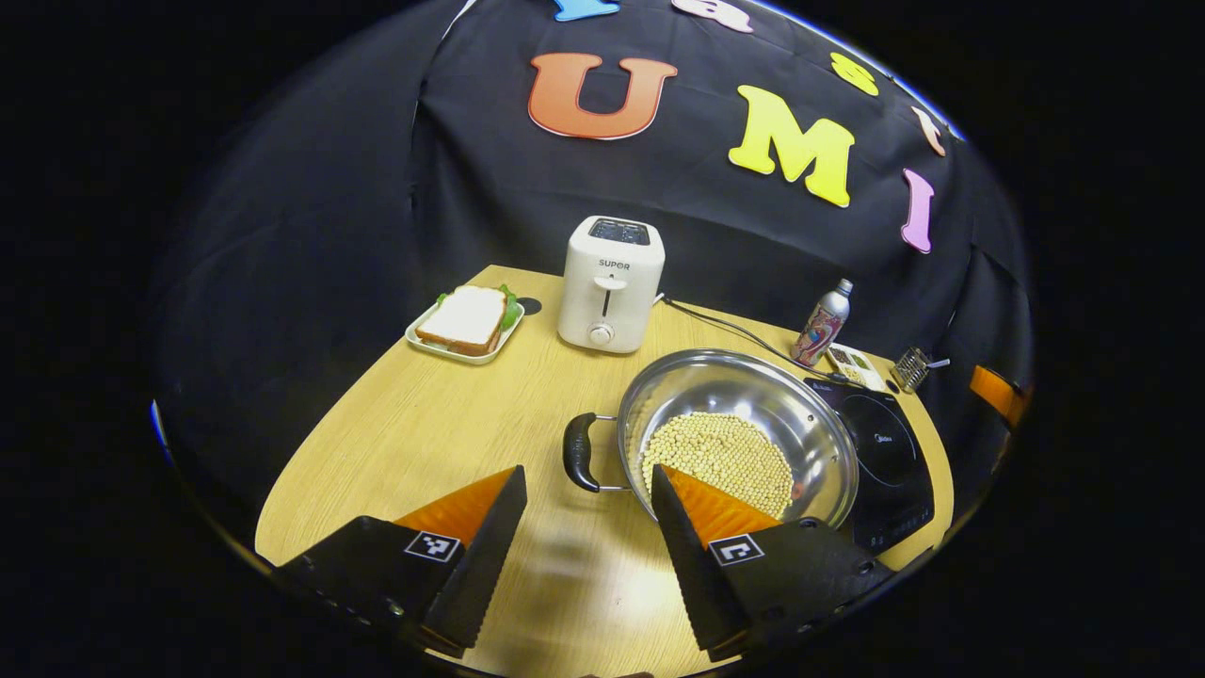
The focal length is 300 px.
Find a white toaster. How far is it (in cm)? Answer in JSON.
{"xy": [617, 252], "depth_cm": 32.3}
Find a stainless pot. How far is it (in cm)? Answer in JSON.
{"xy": [704, 379], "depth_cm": 32.1}
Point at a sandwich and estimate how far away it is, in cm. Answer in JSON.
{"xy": [474, 314], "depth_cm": 37.0}
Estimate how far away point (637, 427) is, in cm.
27.0
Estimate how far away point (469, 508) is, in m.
0.095
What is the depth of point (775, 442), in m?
0.293
